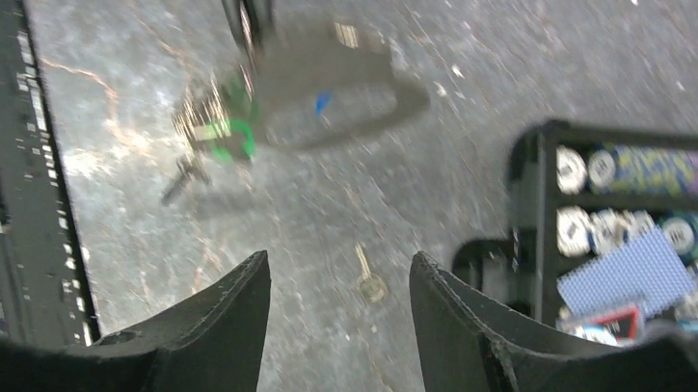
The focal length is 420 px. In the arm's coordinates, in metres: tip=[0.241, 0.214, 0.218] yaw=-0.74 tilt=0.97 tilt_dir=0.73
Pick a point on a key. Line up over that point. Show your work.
Key: pixel (372, 288)
Spot straight below the gripper: (307, 251)
Offset right in the picture: about 0.056 m
Offset up in the picture: about -0.033 m
Picture right, in the arm's axes = (cos(yaw), sin(yaw)) = (cos(-0.74), sin(-0.74)) = (0.738, -0.674)
Picture up, in the arm's axes = (-sin(yaw), cos(yaw)) = (0.674, 0.738)
Move = offset right * picture right + offset up * picture up = 0.056 * (0.738, -0.674) + (-0.033) * (0.674, 0.738) = (0.019, -0.062) m
Target = tip + move = (0.241, 0.214) + (0.019, -0.062) = (0.260, 0.152) m
Length of the move = sqrt(0.019^2 + (-0.062)^2) = 0.065 m
Lined up already (within 0.02 m)? 0.065 >= 0.02, so no
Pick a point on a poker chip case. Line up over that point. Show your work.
Poker chip case: pixel (546, 192)
Spot straight below the gripper: (307, 251)
Offset right in the picture: about 0.183 m
Offset up in the picture: about 0.046 m
Picture right, in the arm's axes = (cos(yaw), sin(yaw)) = (cos(-0.74), sin(-0.74)) = (0.738, -0.674)
Picture up, in the arm's axes = (-sin(yaw), cos(yaw)) = (0.674, 0.738)
Move = offset right * picture right + offset up * picture up = 0.183 * (0.738, -0.674) + 0.046 * (0.674, 0.738) = (0.166, -0.089) m
Target = tip + move = (0.241, 0.214) + (0.166, -0.089) = (0.407, 0.125) m
Length of the move = sqrt(0.166^2 + (-0.089)^2) = 0.188 m
Lined up already (within 0.02 m)? 0.188 >= 0.02, so no
